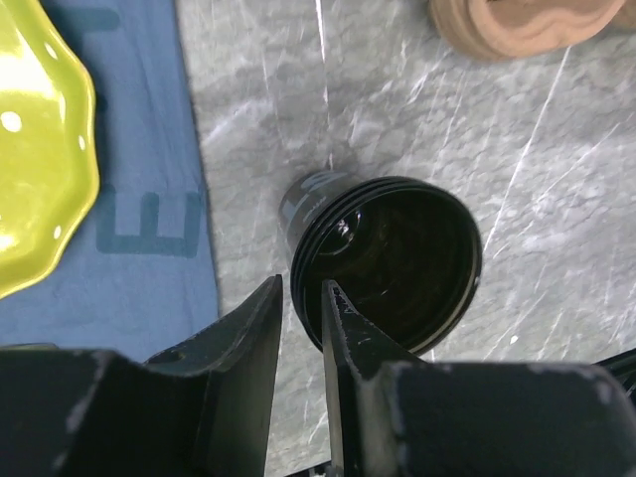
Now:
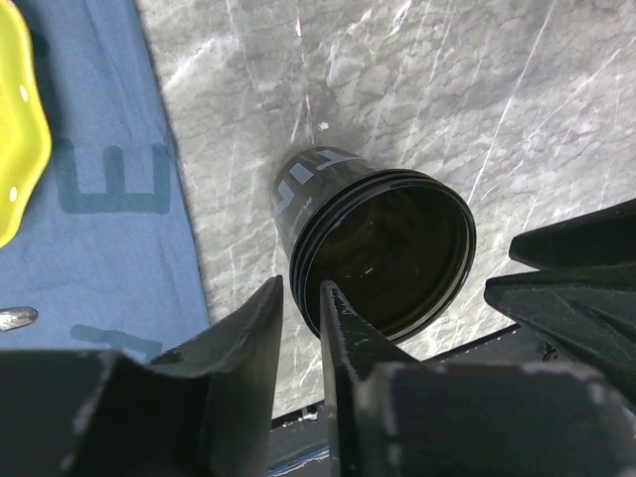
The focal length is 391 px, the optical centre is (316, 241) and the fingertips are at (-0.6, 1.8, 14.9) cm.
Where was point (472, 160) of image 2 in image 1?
[484, 219]
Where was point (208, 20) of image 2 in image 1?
[246, 86]
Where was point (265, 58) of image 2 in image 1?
[295, 120]
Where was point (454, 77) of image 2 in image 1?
[466, 142]
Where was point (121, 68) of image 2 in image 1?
[167, 124]
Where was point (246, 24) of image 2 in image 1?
[280, 90]
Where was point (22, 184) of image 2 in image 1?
[67, 223]
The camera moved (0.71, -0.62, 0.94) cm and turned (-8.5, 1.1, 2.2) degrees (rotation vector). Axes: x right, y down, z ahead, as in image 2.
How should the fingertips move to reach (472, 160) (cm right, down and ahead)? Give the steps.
Match in image 1: (484, 219)
Lens distortion: small
Corrected for the turn = (484, 219) rotated by (8.5, -1.1, -2.2) degrees = (476, 154)
Shift in y = 154 - 160 = -6 px, too small to triangulate
Depth ~ 29.7 cm
Right of the camera = (x - centre x) * depth / focal length = (472 - 316) * 29.7 / 391 = 11.8 cm
Down from the camera = (y - centre y) * depth / focal length = (160 - 241) * 29.7 / 391 = -6.2 cm
From the fingertips = (right, down, depth) - fingertips = (11.8, -6.2, 29.7) - (-0.6, 1.8, 14.9) = (12.4, -8.0, 14.8) cm
Between the fingers? no
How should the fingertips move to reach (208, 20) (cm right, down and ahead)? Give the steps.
Match in image 1: (246, 86)
Lens distortion: small, but the point shifts too little to triangulate reliably
Depth ~ 19.6 cm
Right of the camera = (x - centre x) * depth / focal length = (208 - 316) * 19.6 / 391 = -5.4 cm
Down from the camera = (y - centre y) * depth / focal length = (20 - 241) * 19.6 / 391 = -11.1 cm
From the fingertips = (right, down, depth) - fingertips = (-5.4, -11.1, 19.6) - (-0.6, 1.8, 14.9) = (-4.8, -12.9, 4.7) cm
Between the fingers? no
